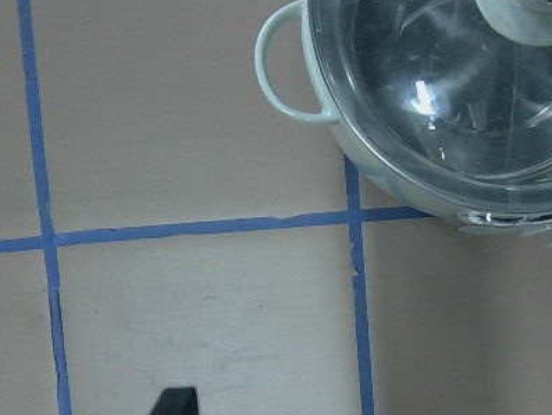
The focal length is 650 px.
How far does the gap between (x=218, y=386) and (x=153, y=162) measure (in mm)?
181

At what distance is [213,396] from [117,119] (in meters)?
0.226

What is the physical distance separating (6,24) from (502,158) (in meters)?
0.383

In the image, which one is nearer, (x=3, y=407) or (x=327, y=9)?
(x=327, y=9)

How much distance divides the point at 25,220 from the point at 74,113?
0.091m

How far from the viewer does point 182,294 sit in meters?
0.513

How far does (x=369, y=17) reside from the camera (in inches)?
17.04

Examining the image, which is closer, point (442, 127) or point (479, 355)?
point (442, 127)

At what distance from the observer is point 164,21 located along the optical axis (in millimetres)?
513

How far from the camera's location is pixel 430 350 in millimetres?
492

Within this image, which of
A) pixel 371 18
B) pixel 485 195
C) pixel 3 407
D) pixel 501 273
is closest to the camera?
pixel 485 195

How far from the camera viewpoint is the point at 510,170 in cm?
42.4

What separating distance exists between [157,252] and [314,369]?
0.499 ft

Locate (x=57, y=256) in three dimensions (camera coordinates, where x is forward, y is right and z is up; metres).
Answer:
(0.523, -0.168, -0.039)

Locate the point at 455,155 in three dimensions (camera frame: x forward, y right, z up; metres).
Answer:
(0.430, 0.120, 0.035)

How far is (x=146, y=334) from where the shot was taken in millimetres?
517

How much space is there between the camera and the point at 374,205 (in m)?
0.497

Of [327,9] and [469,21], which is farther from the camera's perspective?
[469,21]

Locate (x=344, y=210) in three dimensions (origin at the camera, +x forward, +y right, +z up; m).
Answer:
(0.499, 0.052, -0.003)

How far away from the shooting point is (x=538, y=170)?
419mm

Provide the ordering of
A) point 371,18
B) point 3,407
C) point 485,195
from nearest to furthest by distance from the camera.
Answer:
point 485,195, point 371,18, point 3,407

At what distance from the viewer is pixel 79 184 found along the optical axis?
1.710 feet

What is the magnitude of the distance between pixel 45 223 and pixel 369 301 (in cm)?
25.7
